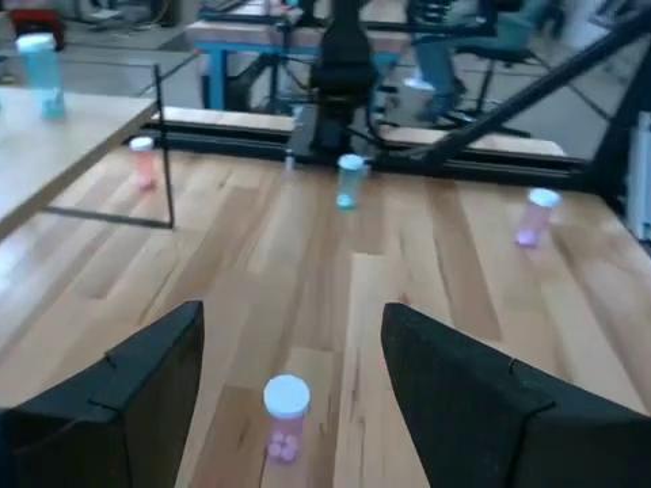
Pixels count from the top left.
Q: How far away from the fingertips is the pink medicine bottle @ <544, 198>?
A: 44.4 cm.
